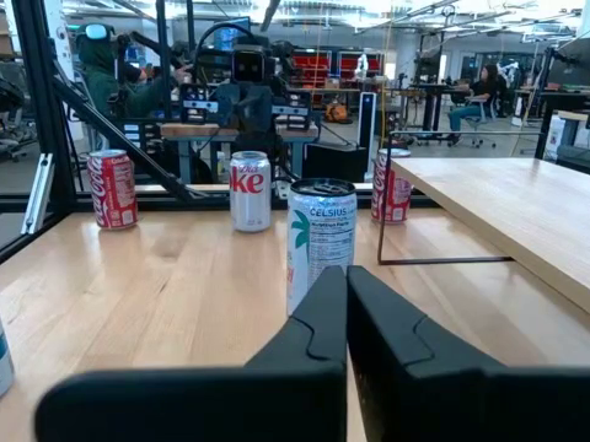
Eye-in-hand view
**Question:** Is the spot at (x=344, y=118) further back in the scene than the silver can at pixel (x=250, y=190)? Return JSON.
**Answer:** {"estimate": true}

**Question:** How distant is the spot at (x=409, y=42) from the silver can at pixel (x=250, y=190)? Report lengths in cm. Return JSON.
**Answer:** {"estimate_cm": 392.0}

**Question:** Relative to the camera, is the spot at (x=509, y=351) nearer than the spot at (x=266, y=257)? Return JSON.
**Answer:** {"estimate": true}

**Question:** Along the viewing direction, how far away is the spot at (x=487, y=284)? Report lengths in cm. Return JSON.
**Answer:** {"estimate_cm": 49.4}

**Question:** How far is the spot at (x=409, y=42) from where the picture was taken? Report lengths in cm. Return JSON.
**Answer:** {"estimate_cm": 392.4}

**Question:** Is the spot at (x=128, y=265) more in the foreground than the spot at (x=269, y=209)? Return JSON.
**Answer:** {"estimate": true}

